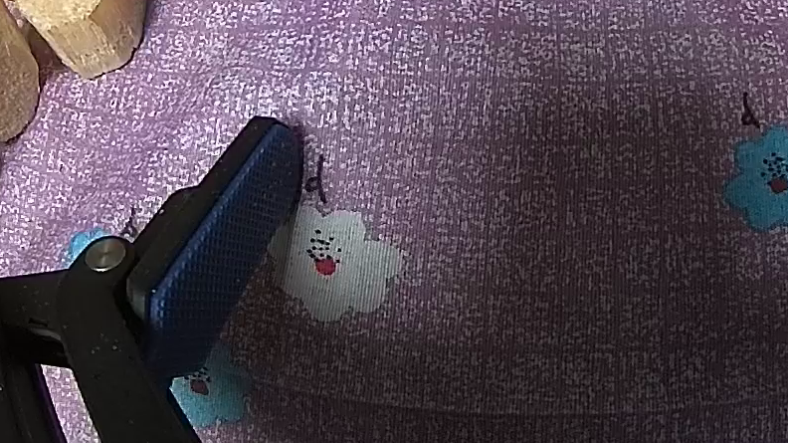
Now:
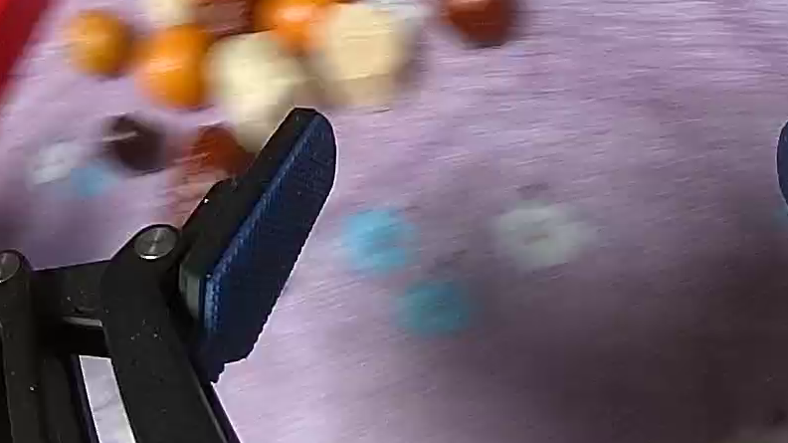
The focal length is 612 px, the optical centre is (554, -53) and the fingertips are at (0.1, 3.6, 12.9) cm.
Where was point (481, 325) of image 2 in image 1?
[264, 403]
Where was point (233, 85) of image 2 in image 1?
out of view
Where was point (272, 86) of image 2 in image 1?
out of view
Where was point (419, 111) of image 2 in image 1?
[153, 68]
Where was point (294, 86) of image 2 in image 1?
out of view
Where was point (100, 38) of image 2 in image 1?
out of view
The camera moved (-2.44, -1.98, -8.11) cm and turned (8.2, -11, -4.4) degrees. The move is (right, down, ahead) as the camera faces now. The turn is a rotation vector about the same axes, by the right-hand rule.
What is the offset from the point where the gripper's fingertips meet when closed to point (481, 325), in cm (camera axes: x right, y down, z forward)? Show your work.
In image 1: (264, 403)
Lens distortion: too large to triangulate
Depth: about 15.8 cm
Right of the camera: about -2.2 cm
Down from the camera: about 11.3 cm
From the fingertips = (right, down, depth) - fingertips = (-2.2, 11.3, 15.8) - (0.1, 3.6, 12.9) = (-2.3, 7.7, 2.9) cm
Between the fingers? no
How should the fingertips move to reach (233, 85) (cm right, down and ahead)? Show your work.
In image 1: out of view, so can't triangulate
Depth: about 19.2 cm
Right of the camera: about -11.4 cm
Down from the camera: about 4.9 cm
From the fingertips = (right, down, depth) - fingertips = (-11.4, 4.9, 19.2) - (0.1, 3.6, 12.9) = (-11.5, 1.3, 6.3) cm
Between the fingers? no
